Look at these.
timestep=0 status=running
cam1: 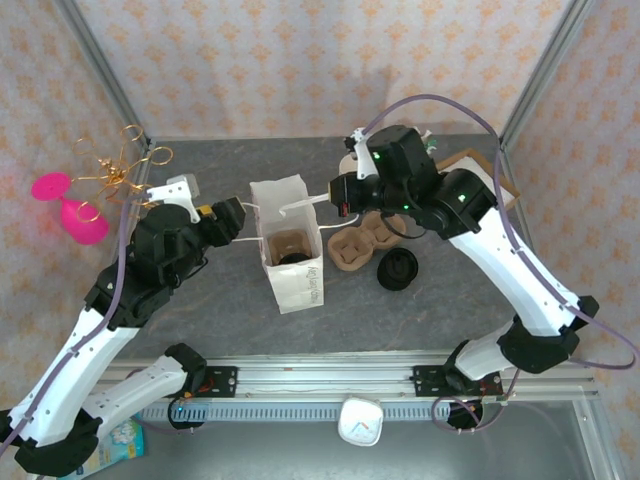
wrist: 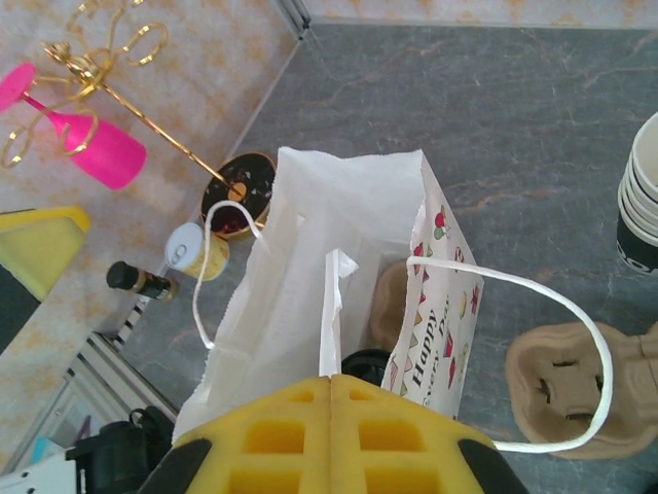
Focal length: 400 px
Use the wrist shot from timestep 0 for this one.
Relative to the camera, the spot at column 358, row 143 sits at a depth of 62 cm.
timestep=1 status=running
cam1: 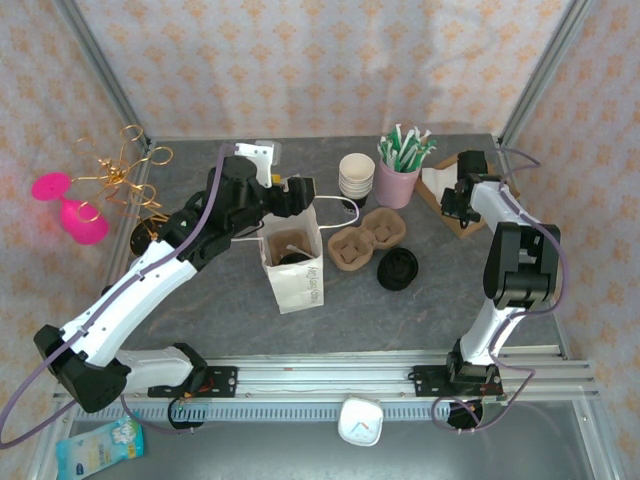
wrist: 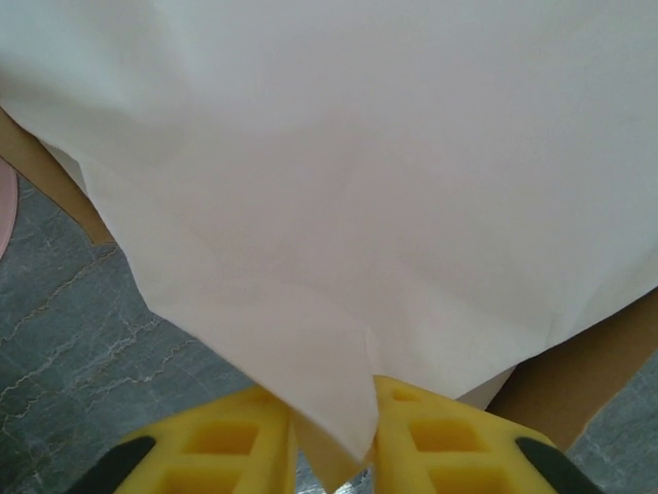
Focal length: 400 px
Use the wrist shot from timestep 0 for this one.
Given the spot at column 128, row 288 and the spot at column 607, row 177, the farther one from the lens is the spot at column 128, row 288.
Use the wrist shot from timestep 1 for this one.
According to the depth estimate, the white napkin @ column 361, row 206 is 11 cm from the camera.
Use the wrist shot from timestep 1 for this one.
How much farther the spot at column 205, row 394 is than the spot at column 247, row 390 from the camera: 8 cm.
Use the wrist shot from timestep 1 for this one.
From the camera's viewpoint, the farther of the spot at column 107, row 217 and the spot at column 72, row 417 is the spot at column 72, row 417.
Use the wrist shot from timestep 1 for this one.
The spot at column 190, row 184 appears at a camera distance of 11 cm.
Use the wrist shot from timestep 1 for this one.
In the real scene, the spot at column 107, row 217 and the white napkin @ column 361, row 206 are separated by 6 cm, point to point.
